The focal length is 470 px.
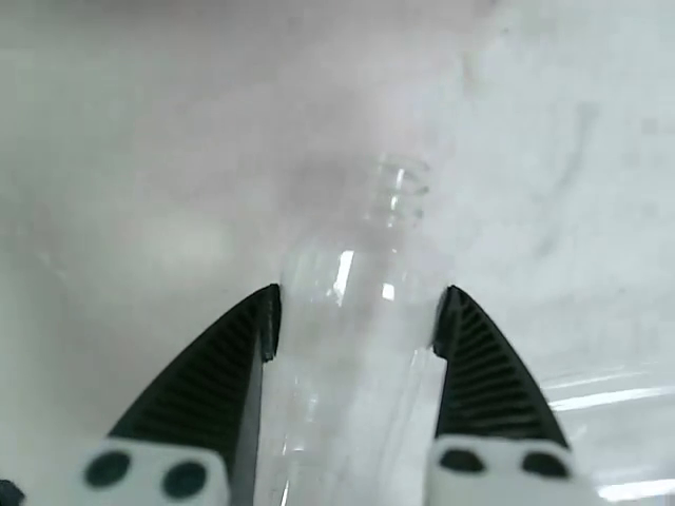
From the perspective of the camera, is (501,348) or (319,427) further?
(319,427)

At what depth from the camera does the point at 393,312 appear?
15.1 cm

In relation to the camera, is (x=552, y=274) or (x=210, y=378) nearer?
(x=210, y=378)

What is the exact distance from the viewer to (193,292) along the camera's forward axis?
0.505 feet

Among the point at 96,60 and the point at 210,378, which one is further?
the point at 96,60

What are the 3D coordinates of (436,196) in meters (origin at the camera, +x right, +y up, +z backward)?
(0.026, 0.017, -0.138)

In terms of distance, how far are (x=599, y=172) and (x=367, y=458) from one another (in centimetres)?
12.0

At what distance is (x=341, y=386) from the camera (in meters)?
0.16

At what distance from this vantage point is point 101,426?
0.17 metres

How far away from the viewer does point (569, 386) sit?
0.16 metres

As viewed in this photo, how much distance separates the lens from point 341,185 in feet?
0.46

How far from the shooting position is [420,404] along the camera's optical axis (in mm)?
163

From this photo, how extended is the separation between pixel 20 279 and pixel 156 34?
0.303 feet

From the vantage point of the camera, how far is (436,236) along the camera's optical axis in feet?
0.47

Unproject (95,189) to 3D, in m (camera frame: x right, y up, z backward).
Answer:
(-0.076, 0.019, -0.144)

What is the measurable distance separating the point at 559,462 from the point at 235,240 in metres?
0.10
